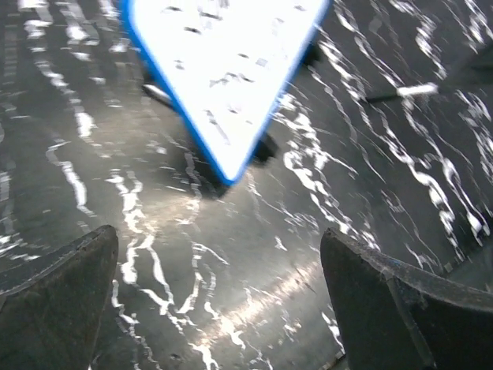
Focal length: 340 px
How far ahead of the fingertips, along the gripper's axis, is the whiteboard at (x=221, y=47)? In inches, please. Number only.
6.9
